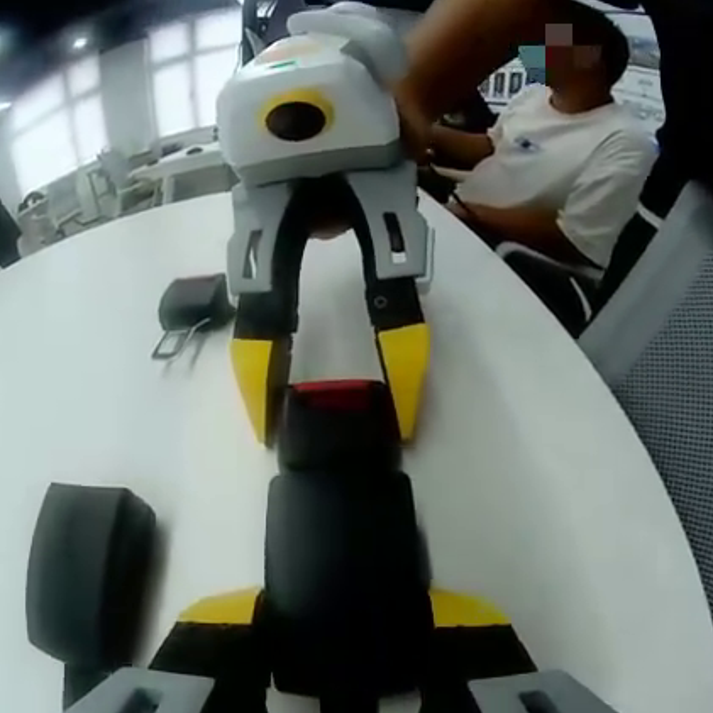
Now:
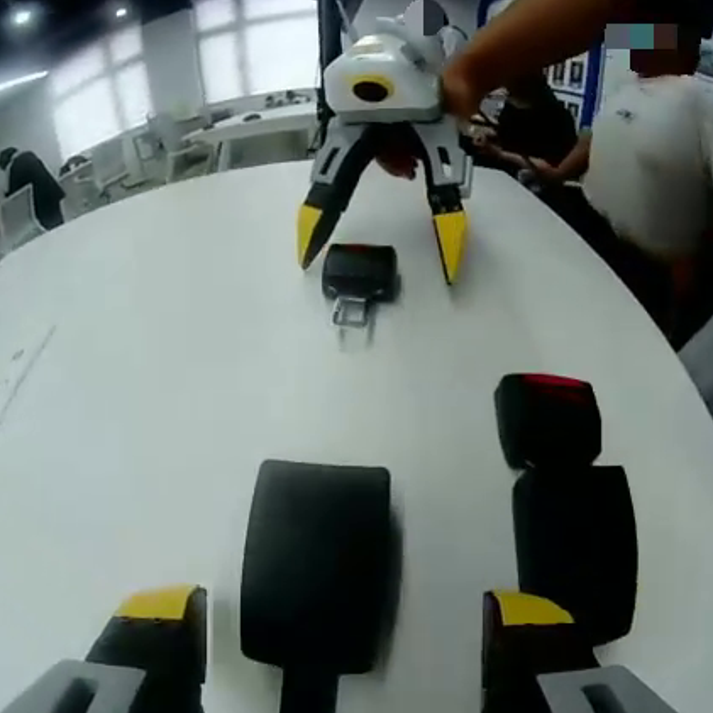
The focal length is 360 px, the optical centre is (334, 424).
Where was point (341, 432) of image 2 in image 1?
[138, 453]
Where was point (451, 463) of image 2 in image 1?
[226, 478]
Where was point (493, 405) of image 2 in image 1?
hidden
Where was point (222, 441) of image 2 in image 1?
[55, 464]
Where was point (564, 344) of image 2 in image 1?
hidden
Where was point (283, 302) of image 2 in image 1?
[132, 337]
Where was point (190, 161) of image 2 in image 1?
[138, 197]
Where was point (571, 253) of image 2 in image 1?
[454, 250]
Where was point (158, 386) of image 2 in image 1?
[26, 421]
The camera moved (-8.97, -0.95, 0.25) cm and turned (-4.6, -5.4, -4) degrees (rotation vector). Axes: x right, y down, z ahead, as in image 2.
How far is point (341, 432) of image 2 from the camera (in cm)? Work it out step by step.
In image 1: (138, 453)
Lens distortion: too large to triangulate
Depth by eye ~ 17.5 cm
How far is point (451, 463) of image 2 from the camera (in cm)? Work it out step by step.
In image 1: (226, 478)
Lens distortion: small
With the camera's turn undone = (226, 478) rotated by (4.6, 5.4, 4) degrees = (260, 442)
Shift in x = 260 - 451 = -191 px
Pixels from centre = 260 - 334 = -74 px
Depth = (focal length * move right - pixels from centre * move ahead) / shift = (360 * (-8.97) - (-74) * 0.25) / (-191) = (-3229.2 - (-18.5)) / (-191) = -3210.7 / (-191) = 16.8 cm
